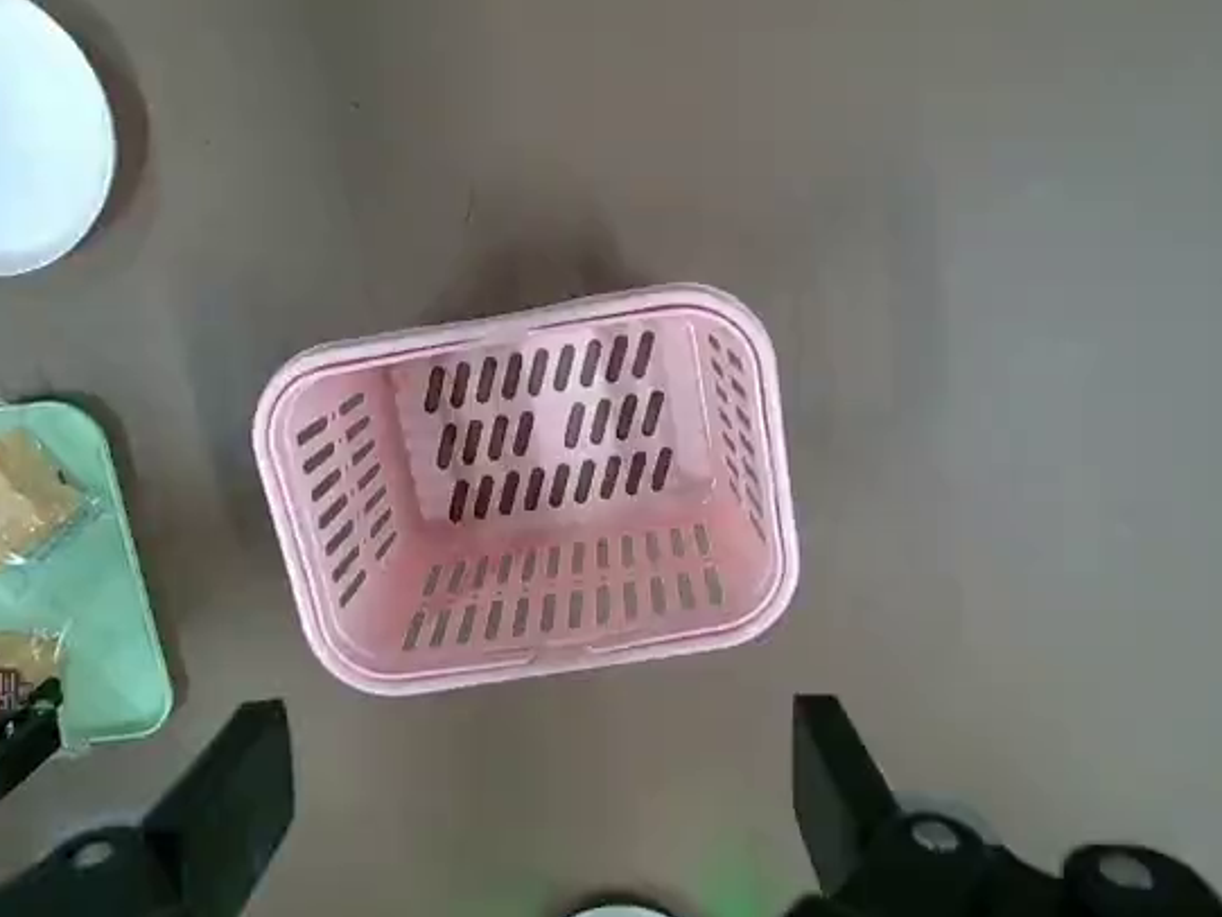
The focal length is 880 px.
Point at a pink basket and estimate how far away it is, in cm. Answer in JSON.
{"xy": [536, 493], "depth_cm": 62.4}
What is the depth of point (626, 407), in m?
0.61
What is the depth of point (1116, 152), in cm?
55.7
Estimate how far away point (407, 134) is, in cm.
56.8
